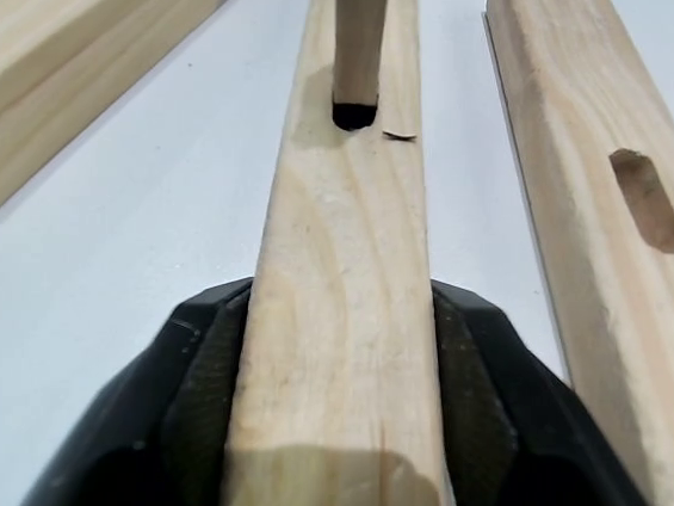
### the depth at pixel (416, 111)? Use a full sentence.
Pixel (416, 111) has a depth from the camera of 107 millimeters.

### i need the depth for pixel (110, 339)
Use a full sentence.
The camera is separated from pixel (110, 339) by 99 millimeters.

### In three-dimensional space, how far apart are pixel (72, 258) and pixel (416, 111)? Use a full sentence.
The vector from pixel (72, 258) to pixel (416, 111) has a length of 112 millimeters.

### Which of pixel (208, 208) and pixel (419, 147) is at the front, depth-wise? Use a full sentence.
In this photo, of pixel (208, 208) and pixel (419, 147), the one closer to the camera is pixel (419, 147).

